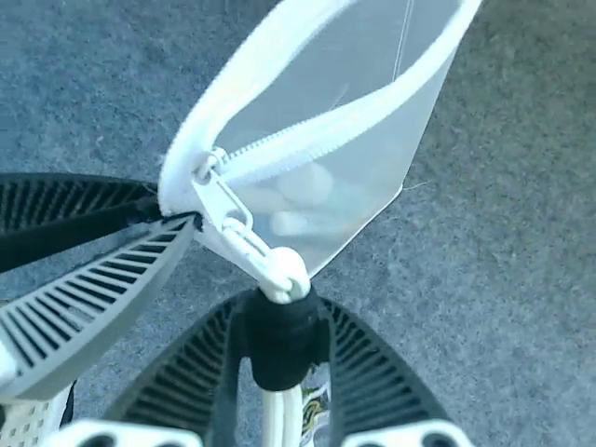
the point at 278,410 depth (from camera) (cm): 12
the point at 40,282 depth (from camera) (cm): 31
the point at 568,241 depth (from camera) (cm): 33
